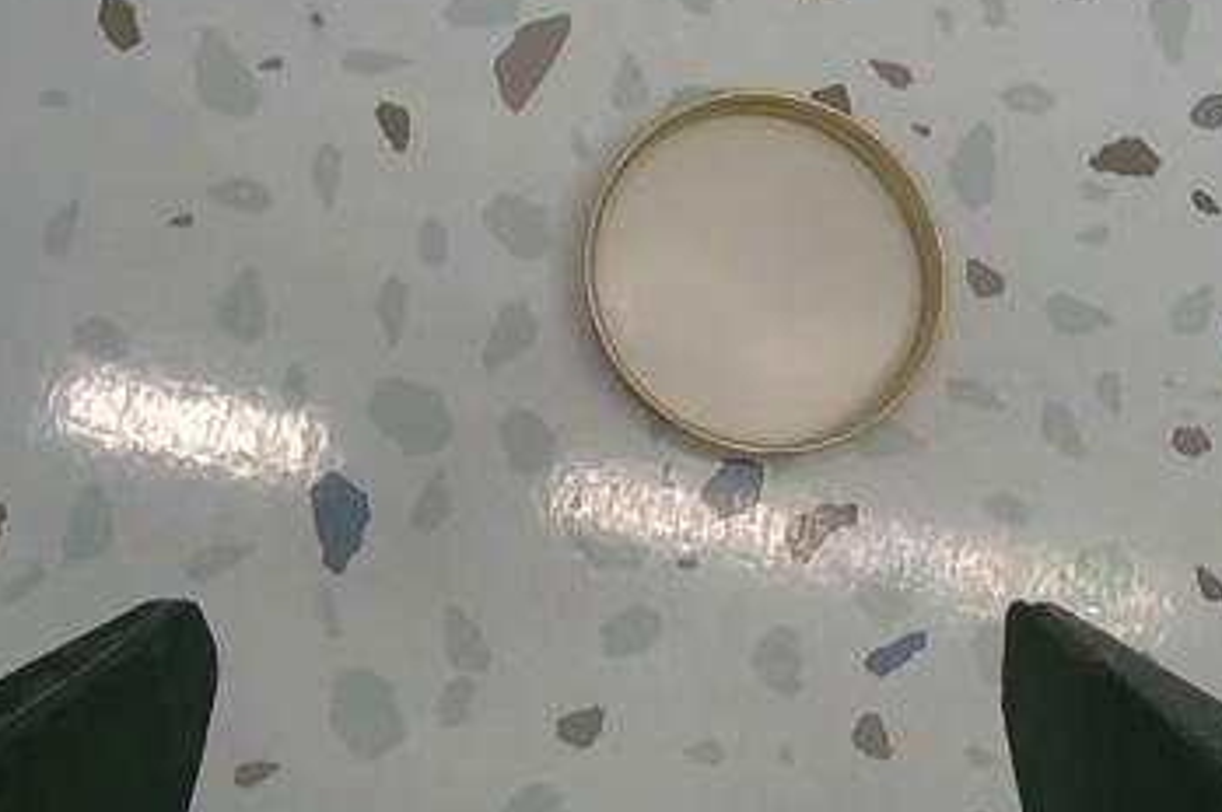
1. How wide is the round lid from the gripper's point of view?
~85 mm
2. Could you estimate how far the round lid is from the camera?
~325 mm
